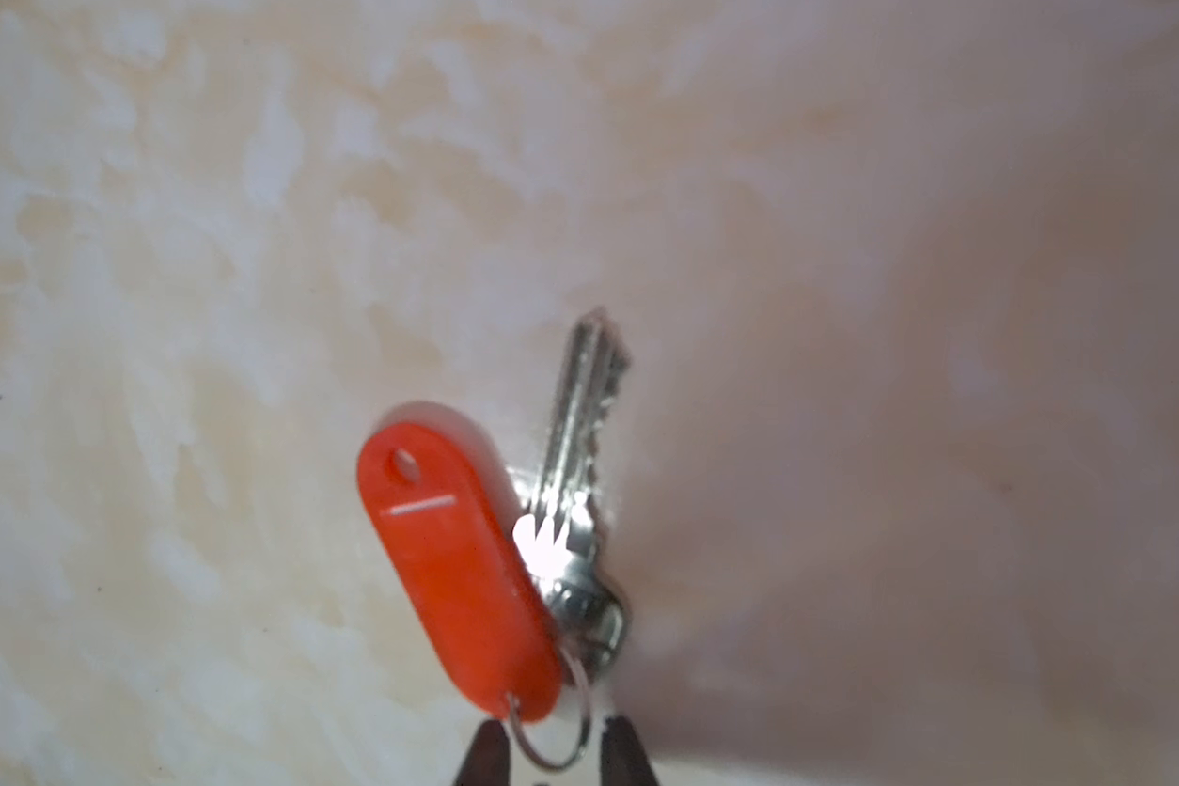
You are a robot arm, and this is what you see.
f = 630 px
- how long is the red-tagged key
A. 93 mm
B. 49 mm
C. 26 mm
D. 14 mm
- B.
- How far back from the lens is the red-tagged key?
A. 182 mm
B. 96 mm
C. 346 mm
- B.
